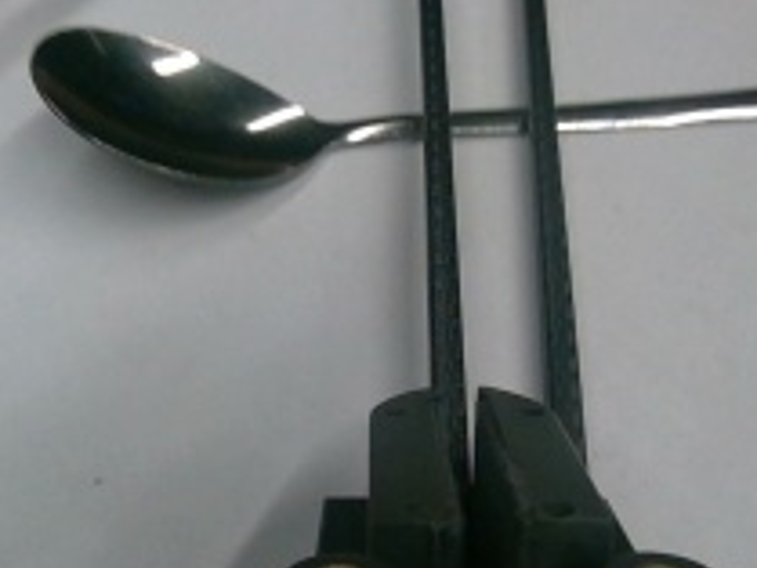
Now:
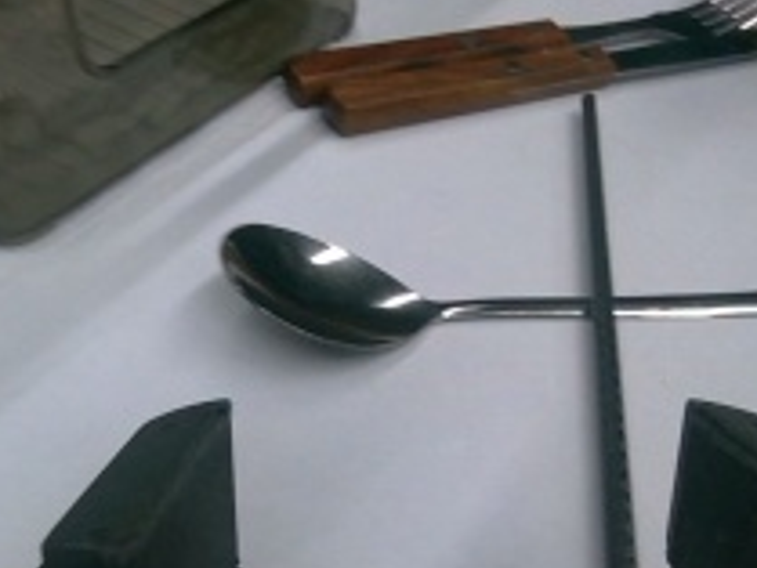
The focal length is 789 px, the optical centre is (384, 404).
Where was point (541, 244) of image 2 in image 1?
[465, 39]
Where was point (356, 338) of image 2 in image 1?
[229, 172]
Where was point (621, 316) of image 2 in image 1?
[565, 131]
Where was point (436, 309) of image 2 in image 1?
[331, 132]
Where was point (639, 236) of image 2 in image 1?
[588, 26]
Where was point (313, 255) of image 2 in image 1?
[158, 65]
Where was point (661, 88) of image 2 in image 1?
out of view
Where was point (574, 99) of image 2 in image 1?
out of view
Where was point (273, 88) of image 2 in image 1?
out of view
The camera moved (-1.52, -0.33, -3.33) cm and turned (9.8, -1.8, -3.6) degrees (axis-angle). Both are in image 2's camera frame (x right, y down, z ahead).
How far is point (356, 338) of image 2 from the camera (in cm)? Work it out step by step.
Match in image 1: (229, 172)
Lens distortion: small
Corrected for the turn = (229, 172) rotated by (-9.8, 1.8, 3.6) degrees = (270, 306)
Parallax in x = 270 − 356 = -86 px
Pixels from centre = 270 − 384 = -114 px
Depth = (focal length × move right − pixels from centre × move ahead) / parallax = (789 × (-1.52) − (-114) × (-3.33)) / (-86) = (-1199.28 − 379.62) / (-86) = -1578.9 / (-86) = 18.4 cm
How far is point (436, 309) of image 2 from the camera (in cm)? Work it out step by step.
Match in image 1: (331, 132)
Lens distortion: small
Corrected for the turn = (331, 132) rotated by (-9.8, 1.8, 3.6) degrees = (370, 274)
Parallax in x = 370 − 436 = -66 px
Pixels from centre = 370 − 384 = -14 px
Depth = (focal length × move right − pixels from centre × move ahead) / parallax = (789 × (-1.52) − (-14) × (-3.33)) / (-66) = (-1199.28 − 46.62) / (-66) = -1245.9 / (-66) = 18.9 cm
